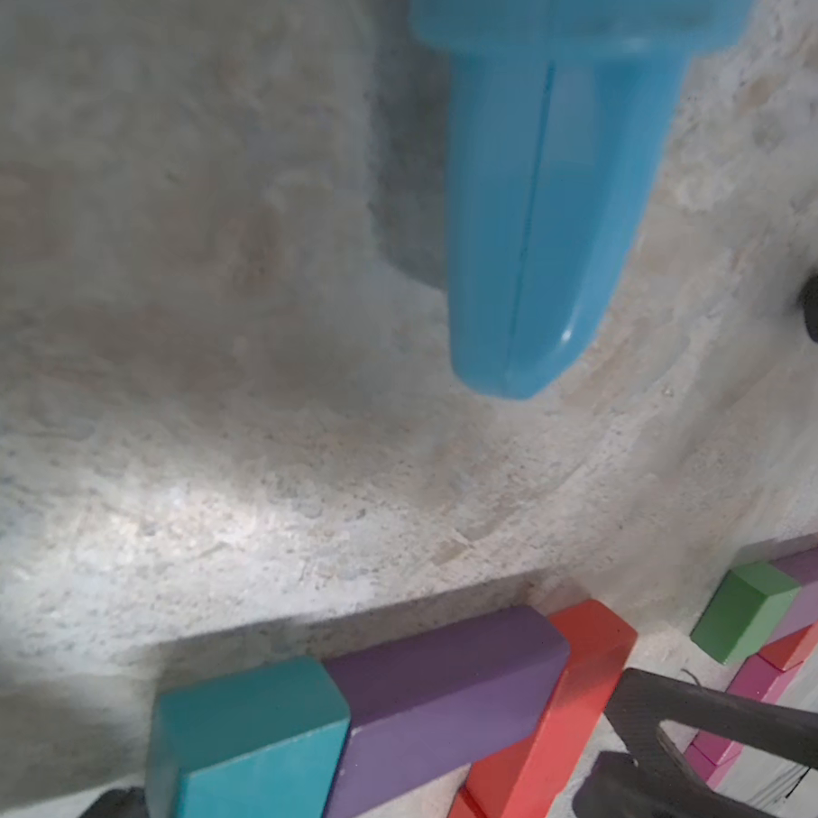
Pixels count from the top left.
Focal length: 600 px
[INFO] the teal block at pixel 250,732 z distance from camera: 92 millimetres.
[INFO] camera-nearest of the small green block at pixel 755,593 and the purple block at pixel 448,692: The purple block.
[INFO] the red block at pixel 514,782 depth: 157 millimetres.
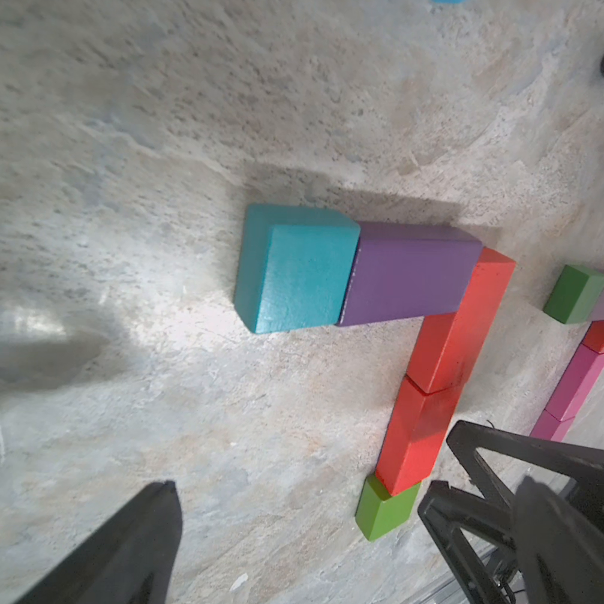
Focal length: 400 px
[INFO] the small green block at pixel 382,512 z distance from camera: 199 millimetres.
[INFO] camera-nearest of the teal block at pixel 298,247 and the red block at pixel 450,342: The teal block.
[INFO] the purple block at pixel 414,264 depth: 131 millimetres.
